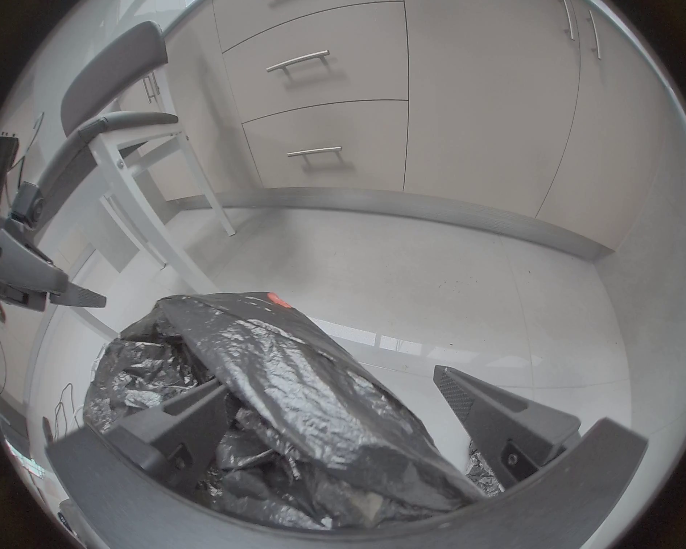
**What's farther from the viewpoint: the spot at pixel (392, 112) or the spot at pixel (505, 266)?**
My answer is the spot at pixel (505, 266).

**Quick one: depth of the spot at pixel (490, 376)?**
Roughly 10.1 in.

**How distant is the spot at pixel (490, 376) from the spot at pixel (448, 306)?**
Close to 6.3 in.

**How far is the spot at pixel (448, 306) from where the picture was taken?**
Roughly 14.1 in from the viewpoint.

